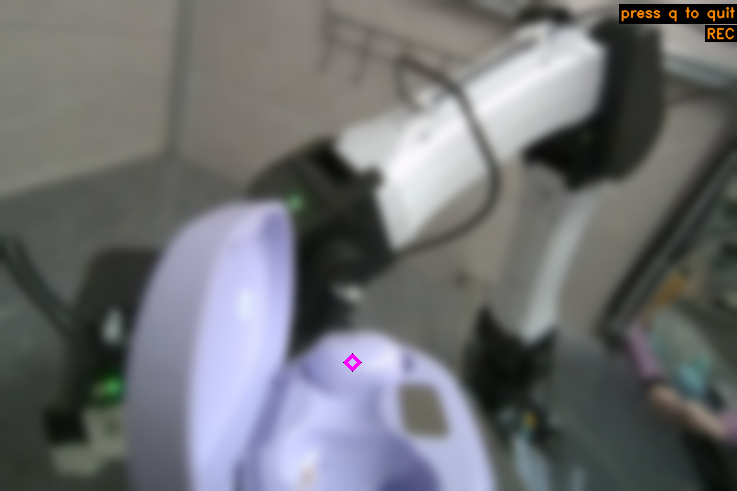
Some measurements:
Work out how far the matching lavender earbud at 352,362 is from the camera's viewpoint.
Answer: 7.9 centimetres
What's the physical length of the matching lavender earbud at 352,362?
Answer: 2.1 centimetres
